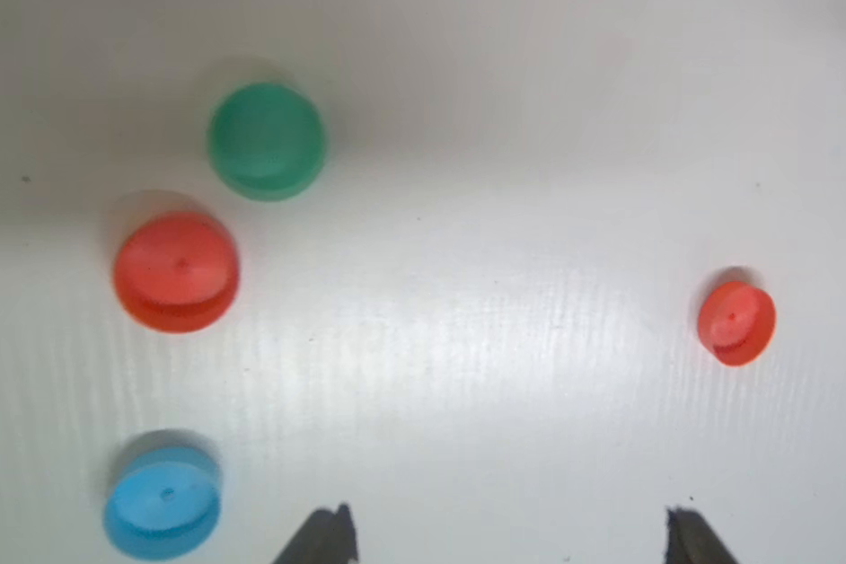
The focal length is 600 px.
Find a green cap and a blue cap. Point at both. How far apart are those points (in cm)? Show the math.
Green cap: at (268, 129), depth ≈ 14.4 cm
Blue cap: at (165, 504), depth ≈ 15.5 cm
Offset in the image plane ≈ 9.4 cm
Depth offset = 15.5 - 14.4 = 1.1 cm
Total distance = sqrt(offset in the image plane^2 + depth offset^2) = sqrt(9.4^2 + 1.1^2) = 9.5 cm
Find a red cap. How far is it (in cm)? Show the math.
Position in the image: (178, 264)
Opposite edges: (176, 213), (176, 332)
Apparent size = 332 - 213 = 119 px
Physical size ≈ 2.7 cm
Depth = focal length * physical size / apparent size = 600 * 2.7 / 119 = 13.6 cm
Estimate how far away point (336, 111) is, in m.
0.150
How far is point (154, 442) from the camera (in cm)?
15.3
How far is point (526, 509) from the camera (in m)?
0.198
